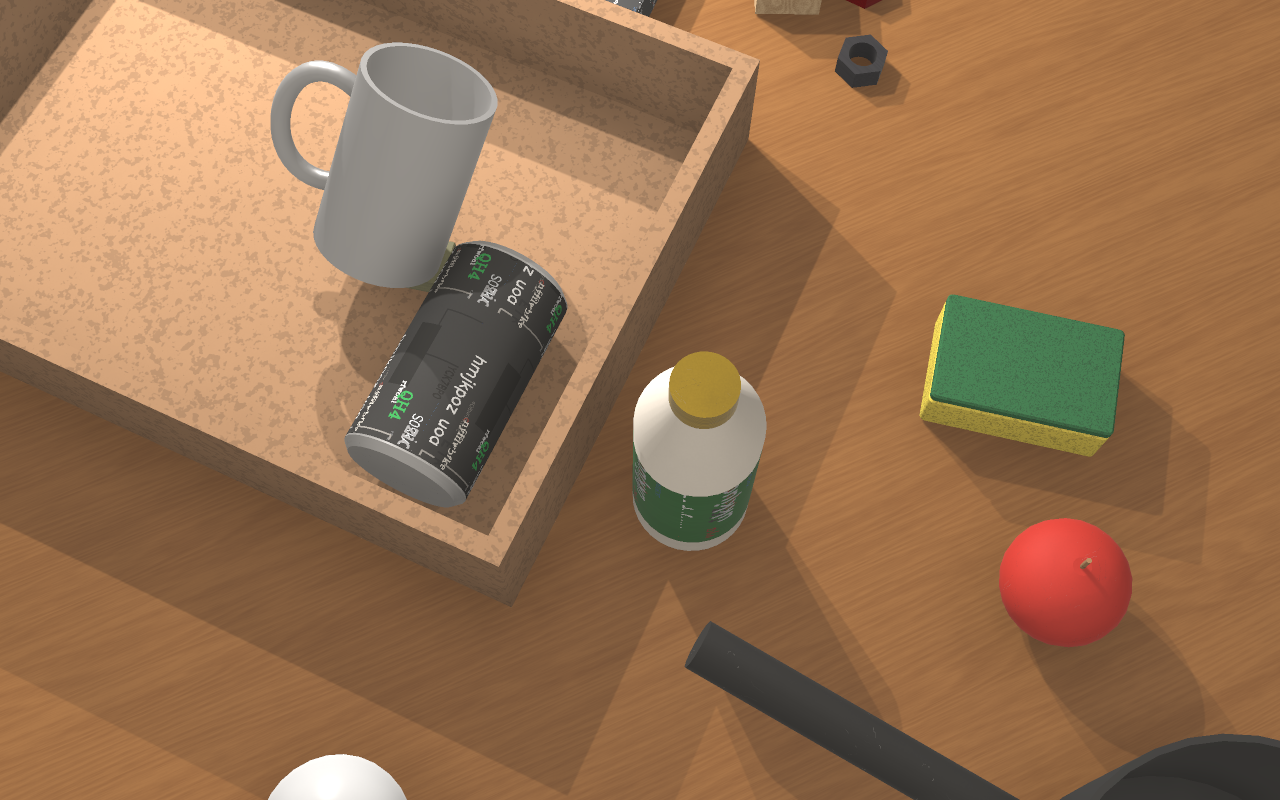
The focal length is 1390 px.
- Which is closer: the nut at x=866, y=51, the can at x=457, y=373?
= can
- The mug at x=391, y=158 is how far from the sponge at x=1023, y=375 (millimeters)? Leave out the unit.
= 330
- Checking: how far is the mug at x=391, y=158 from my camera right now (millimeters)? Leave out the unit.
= 658
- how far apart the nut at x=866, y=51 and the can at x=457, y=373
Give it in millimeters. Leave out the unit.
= 325
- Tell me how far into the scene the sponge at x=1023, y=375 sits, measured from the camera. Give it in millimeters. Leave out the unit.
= 705
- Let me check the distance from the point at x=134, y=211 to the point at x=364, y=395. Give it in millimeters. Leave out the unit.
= 174
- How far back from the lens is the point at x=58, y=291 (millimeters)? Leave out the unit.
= 752
